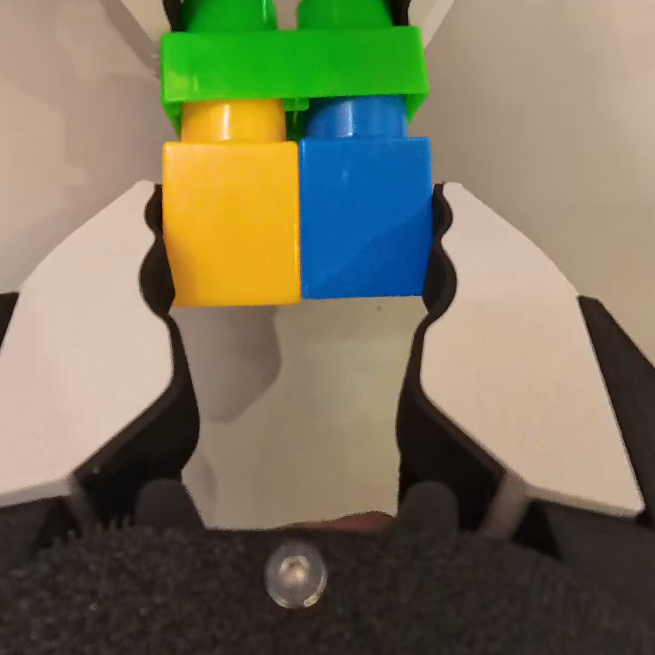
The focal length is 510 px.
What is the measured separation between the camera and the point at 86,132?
0.188m

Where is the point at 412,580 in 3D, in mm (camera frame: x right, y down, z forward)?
(8, 23, 55)

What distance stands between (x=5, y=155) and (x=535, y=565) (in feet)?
0.696

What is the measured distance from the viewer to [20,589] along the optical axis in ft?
0.173

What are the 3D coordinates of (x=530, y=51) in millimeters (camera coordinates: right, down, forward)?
(104, -144, 241)

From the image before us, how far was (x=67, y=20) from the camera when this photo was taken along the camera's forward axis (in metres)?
0.185

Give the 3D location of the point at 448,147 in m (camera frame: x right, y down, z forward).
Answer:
(0.057, -0.088, 0.229)

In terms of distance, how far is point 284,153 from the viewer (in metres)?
0.110

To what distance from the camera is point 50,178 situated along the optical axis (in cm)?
18.6

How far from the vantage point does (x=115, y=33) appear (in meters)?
0.189

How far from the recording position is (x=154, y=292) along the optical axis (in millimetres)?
96

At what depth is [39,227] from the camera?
0.608 feet

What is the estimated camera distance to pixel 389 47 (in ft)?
0.361
